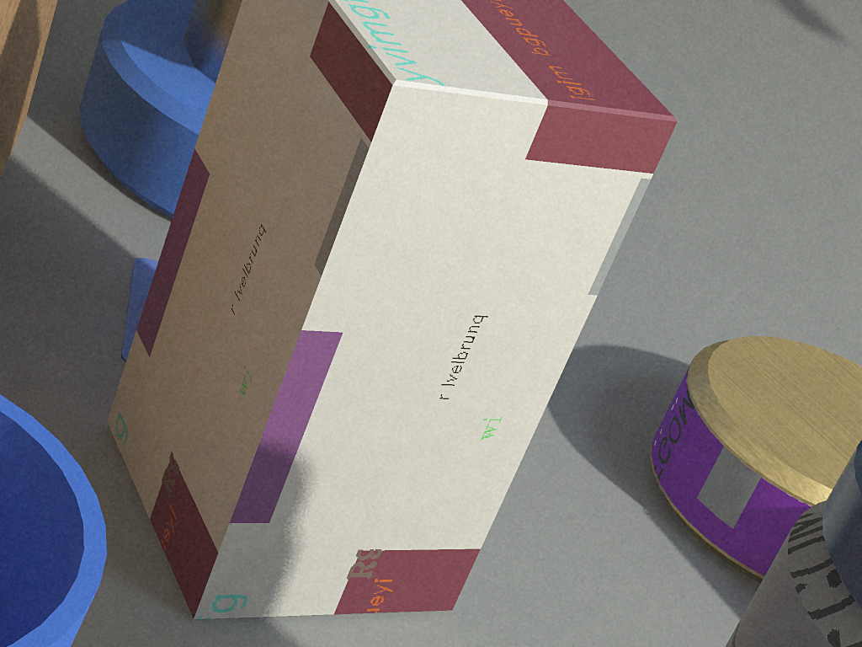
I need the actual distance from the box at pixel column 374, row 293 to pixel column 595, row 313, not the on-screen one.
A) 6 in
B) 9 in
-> B
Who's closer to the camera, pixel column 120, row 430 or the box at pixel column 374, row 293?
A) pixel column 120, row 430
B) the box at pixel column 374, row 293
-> B
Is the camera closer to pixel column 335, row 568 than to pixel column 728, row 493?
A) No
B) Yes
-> B
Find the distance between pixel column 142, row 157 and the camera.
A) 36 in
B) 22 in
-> B
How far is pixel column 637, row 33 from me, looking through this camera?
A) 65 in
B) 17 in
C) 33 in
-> C
